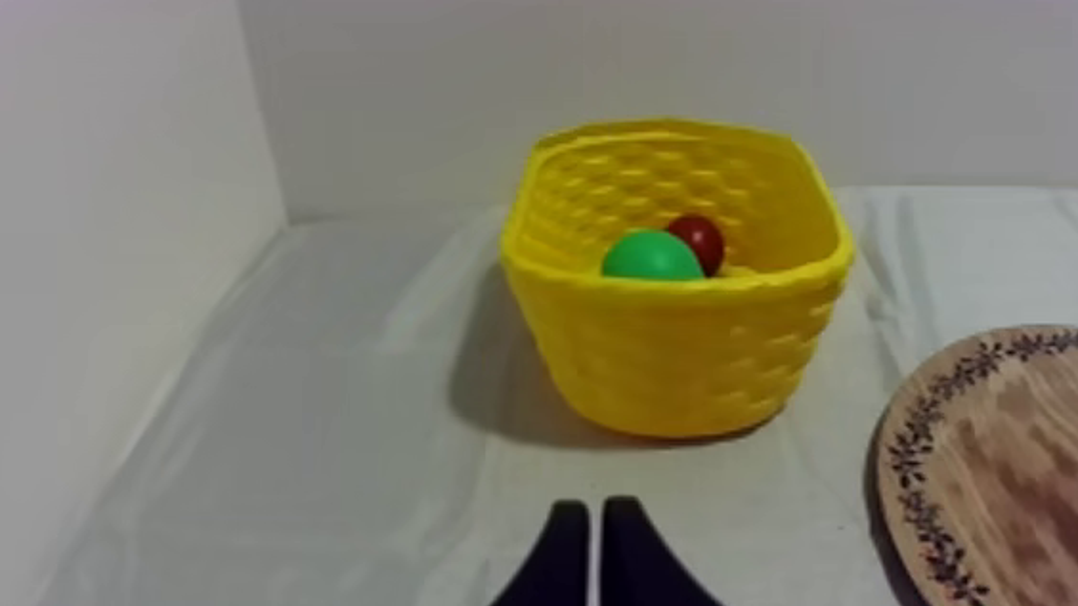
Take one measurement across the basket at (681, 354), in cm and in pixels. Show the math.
Real span ≈ 17.1 cm
Edge pixels: (507, 279), (845, 279)
Span in the image = 845 − 507 = 338 px
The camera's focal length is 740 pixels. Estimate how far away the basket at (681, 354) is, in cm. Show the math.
Depth = focal length × real span / span in the image = 740 × 17.1 / 338 = 37.4 cm
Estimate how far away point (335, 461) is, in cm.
42.6
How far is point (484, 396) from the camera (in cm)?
45.9
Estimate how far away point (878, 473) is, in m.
0.356
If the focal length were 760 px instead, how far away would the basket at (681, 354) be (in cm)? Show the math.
Depth = focal length × real span / span in the image = 760 × 17.1 / 338 = 38.4 cm
